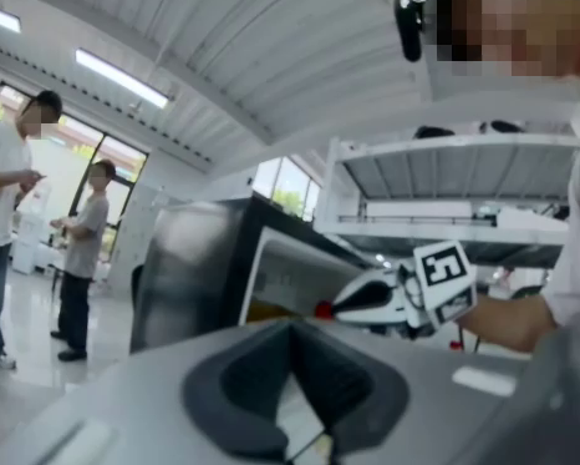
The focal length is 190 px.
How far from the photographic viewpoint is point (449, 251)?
0.20 meters

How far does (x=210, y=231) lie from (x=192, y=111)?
113.75 inches

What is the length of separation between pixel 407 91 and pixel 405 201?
3.533 ft

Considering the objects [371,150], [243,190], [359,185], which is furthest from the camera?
[243,190]

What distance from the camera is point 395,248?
1.02 meters

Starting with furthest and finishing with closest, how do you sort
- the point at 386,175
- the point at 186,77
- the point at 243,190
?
the point at 243,190
the point at 186,77
the point at 386,175

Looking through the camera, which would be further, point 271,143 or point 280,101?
point 271,143

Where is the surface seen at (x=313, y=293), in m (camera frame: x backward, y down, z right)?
(-0.516, 0.173, 0.065)

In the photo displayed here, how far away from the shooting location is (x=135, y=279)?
750 mm

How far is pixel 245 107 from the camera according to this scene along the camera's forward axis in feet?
6.54

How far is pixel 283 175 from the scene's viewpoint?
5.51 meters

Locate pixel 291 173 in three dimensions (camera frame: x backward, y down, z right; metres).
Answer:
(-5.771, -1.856, 0.061)

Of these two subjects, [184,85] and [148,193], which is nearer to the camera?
[184,85]

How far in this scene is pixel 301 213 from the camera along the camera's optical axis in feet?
19.86

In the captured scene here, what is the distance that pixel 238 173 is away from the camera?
163.87 inches

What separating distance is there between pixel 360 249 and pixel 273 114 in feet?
6.11

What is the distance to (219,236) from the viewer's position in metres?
0.17

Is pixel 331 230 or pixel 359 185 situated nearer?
pixel 331 230

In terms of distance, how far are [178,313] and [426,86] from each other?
6.188 feet

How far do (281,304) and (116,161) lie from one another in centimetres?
377.0

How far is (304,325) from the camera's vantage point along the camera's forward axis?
3.94 inches

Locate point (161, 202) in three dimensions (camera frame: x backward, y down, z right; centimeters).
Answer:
(-267.8, -47.5, -209.6)

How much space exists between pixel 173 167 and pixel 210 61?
2265 millimetres
